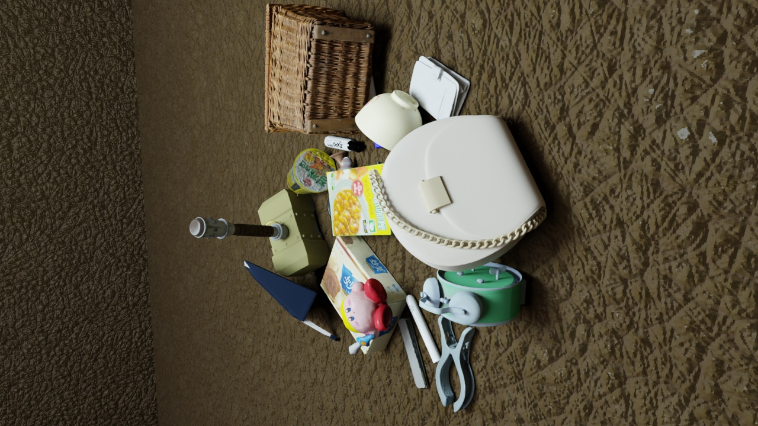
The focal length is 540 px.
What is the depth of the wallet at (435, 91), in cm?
88.8
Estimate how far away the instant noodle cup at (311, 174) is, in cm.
121.7
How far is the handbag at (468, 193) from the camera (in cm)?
78.0
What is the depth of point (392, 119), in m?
0.884
